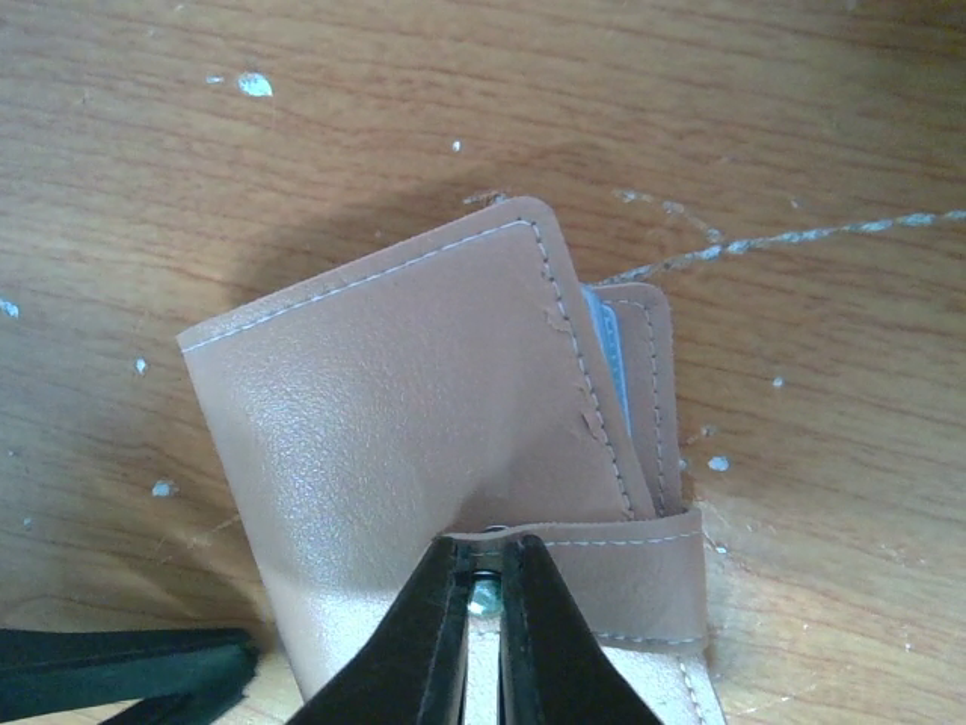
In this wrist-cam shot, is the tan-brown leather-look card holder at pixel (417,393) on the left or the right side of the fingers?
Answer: left
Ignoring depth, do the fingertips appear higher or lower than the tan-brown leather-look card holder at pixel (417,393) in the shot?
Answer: lower
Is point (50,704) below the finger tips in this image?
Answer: yes
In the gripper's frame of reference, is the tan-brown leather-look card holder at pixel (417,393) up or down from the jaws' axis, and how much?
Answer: 2.5 cm up
